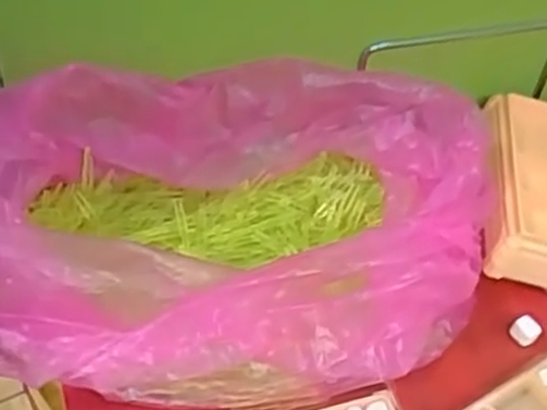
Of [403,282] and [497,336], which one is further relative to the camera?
[497,336]

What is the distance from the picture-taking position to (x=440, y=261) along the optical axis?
0.422m

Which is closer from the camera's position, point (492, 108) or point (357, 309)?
point (357, 309)

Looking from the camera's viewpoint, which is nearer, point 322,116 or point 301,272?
point 301,272

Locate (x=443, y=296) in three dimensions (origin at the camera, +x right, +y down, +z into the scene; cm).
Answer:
(9.3, 5.0, 43.1)

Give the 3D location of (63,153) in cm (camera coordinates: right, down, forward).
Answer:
(-12.0, -2.9, 45.2)

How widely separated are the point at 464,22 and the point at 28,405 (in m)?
0.609

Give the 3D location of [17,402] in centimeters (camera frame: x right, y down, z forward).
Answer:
(-27.7, 21.5, 84.0)

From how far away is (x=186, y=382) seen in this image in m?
0.418

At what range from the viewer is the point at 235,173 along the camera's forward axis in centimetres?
50.9

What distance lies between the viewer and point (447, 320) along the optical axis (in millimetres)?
466

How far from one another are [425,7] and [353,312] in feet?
0.646

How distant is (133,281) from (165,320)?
0.026 m

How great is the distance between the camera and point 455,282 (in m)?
0.427

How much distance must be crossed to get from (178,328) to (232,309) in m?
0.030

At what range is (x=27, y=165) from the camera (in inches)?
16.79

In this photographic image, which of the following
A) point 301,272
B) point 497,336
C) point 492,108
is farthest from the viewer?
point 492,108

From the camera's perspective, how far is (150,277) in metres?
0.405

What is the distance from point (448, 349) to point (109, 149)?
23.4cm

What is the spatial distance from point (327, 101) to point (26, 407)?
544 mm

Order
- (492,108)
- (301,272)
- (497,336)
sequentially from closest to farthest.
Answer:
(301,272) < (497,336) < (492,108)

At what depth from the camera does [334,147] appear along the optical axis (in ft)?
1.687

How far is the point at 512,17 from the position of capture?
0.535 meters
